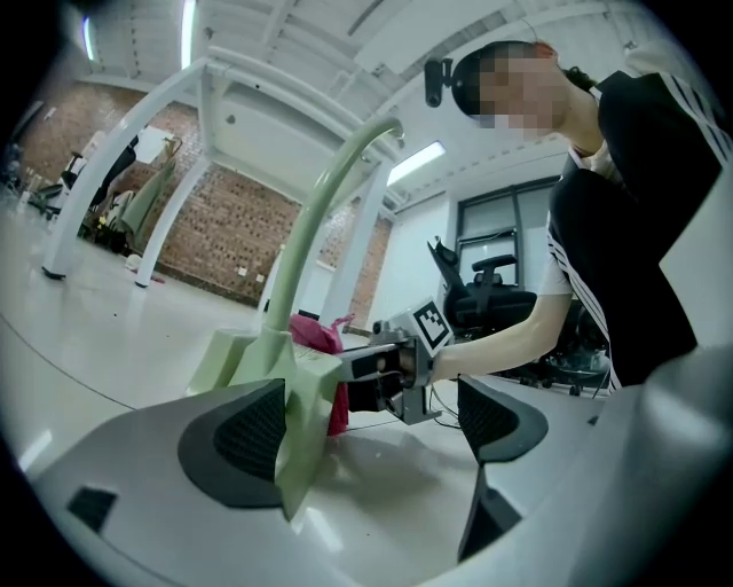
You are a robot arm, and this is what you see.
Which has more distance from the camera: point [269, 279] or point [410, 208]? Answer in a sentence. That's point [410, 208].
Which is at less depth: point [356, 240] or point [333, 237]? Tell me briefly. Going with point [356, 240].
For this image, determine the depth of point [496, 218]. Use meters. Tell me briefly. Somewhere near 2.2 meters.
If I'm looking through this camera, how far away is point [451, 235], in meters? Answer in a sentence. The depth is 2.5 meters.
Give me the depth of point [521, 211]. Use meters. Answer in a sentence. It's roughly 1.8 meters from the lens.
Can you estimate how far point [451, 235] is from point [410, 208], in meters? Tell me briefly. ~1.3 meters
